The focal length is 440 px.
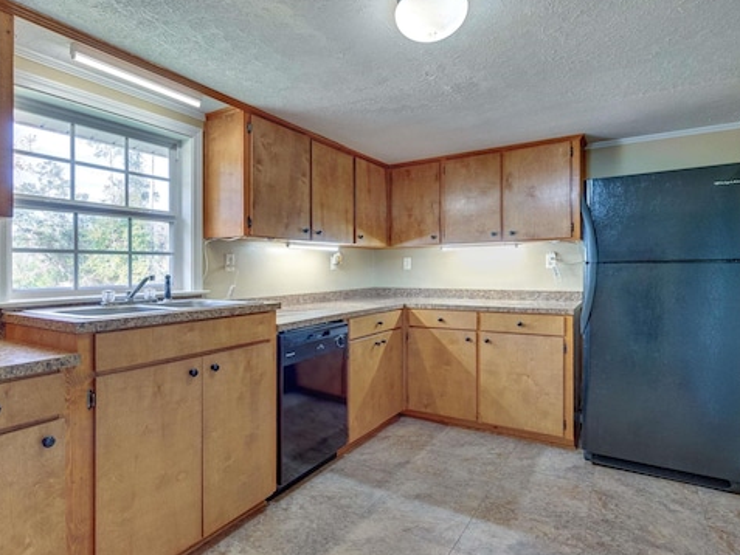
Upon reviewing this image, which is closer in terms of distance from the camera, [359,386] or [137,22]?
[137,22]

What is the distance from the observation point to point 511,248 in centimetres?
383

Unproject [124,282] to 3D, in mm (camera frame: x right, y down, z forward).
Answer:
(-1350, 28, 2346)

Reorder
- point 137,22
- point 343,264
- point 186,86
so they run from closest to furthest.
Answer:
point 137,22, point 186,86, point 343,264

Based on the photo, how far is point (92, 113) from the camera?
84.4 inches

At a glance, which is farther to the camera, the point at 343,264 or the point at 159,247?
the point at 343,264

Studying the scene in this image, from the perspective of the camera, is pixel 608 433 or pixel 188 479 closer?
pixel 188 479

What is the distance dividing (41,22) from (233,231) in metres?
1.29

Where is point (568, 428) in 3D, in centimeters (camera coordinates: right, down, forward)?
(132, 101, 311)

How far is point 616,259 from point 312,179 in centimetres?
201

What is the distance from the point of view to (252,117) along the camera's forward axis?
102 inches

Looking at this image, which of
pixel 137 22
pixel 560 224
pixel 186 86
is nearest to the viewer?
pixel 137 22

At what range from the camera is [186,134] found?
257 centimetres

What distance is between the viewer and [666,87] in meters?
2.46

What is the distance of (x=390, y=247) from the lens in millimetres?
4059

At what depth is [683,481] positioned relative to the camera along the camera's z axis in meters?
2.70

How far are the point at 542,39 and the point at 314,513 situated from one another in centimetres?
242

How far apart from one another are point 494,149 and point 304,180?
1.55m

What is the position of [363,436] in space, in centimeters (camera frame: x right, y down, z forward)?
(-6, 112, 316)

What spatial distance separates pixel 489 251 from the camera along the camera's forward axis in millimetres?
3928

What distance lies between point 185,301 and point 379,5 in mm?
1768

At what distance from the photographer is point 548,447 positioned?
10.4ft

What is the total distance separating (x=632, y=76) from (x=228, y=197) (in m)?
2.23
